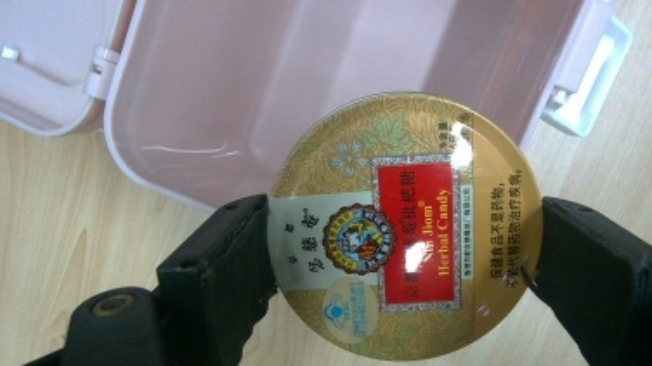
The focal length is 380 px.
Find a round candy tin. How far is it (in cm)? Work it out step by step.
Location: (404, 198)
Edges: (269, 227), (541, 227)
Span in the image = 541 - 269 = 272 px
Physical span ~ 6.6 cm
Distance from the camera = focal length * physical span / span in the image = 380 * 6.6 / 272 = 9.2 cm
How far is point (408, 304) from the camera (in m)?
0.094
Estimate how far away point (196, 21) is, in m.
0.171
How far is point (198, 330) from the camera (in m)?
0.067
